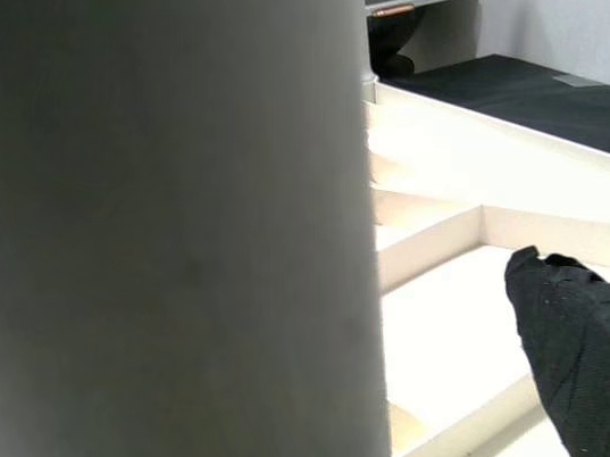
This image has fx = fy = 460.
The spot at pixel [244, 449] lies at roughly 6 centimetres from the camera.
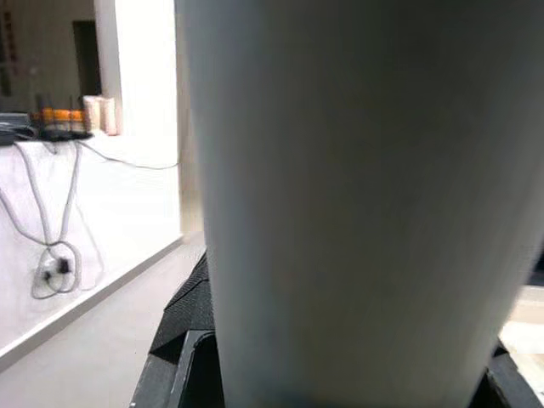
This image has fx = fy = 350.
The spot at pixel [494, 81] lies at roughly 4 centimetres from the camera.
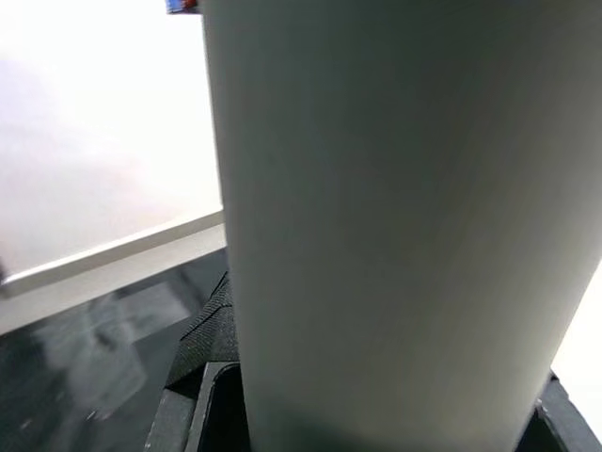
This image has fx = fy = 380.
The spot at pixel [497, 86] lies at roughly 4 centimetres from the camera.
